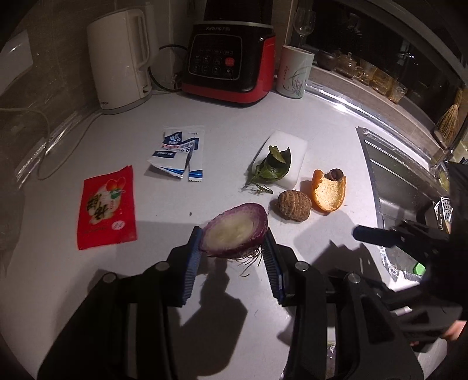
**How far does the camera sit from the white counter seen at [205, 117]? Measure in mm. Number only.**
331

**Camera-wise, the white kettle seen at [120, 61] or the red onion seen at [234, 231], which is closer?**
red onion

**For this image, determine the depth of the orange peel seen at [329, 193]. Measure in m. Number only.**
0.216

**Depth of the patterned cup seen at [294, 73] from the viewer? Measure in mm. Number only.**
360

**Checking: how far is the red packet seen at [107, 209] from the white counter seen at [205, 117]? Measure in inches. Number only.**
9.6

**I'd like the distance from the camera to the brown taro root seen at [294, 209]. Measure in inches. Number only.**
7.4

